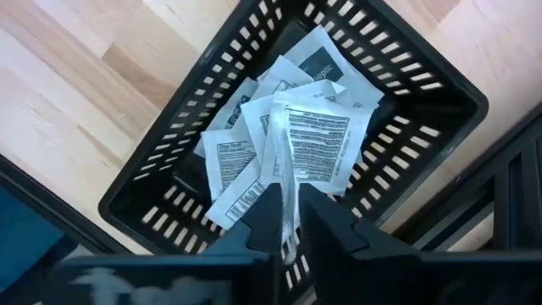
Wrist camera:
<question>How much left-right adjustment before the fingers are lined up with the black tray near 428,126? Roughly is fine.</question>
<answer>7 centimeters right</answer>
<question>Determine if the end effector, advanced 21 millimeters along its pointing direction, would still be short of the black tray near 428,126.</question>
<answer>yep</answer>
